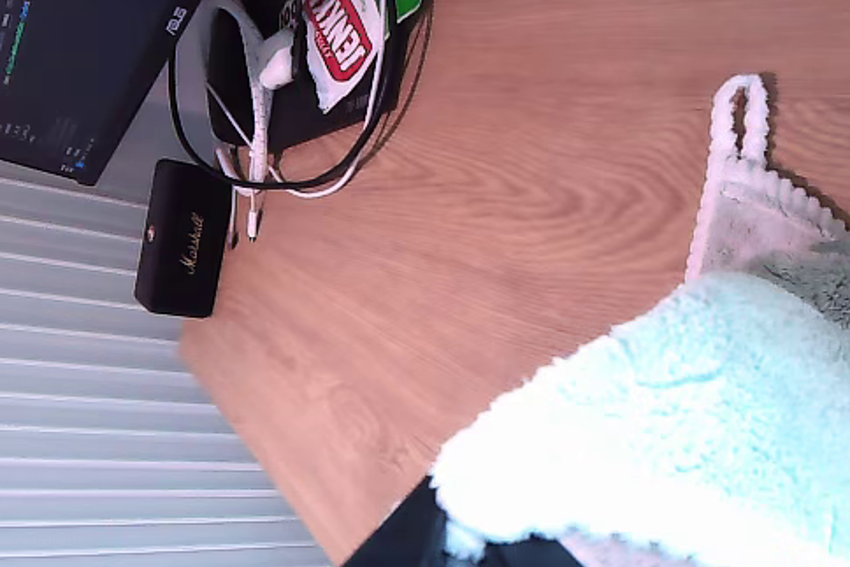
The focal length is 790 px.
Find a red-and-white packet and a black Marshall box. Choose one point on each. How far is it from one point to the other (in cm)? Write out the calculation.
Red-and-white packet: at (332, 14), depth ~ 60.6 cm
Black Marshall box: at (187, 239), depth ~ 82.4 cm
Difference across the image ~ 23.4 cm
Depth difference = 82.4 - 60.6 = 21.8 cm
Straight-line distance = sqrt(difference across the image**2 + depth difference**2) = sqrt(23.4**2 + 21.8**2) = 32.0 cm
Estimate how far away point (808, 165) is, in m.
0.28
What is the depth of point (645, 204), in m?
0.35
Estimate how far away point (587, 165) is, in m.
0.38
